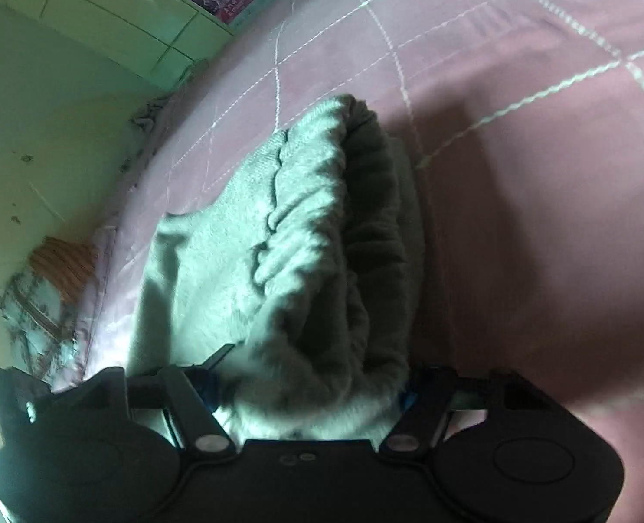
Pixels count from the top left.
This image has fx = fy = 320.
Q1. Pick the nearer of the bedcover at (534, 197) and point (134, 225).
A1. The bedcover at (534, 197), it seems.

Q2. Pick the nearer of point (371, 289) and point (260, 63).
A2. Point (371, 289), it seems.

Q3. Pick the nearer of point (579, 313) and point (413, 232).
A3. Point (579, 313), it seems.

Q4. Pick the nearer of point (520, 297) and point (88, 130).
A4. Point (520, 297), it seems.

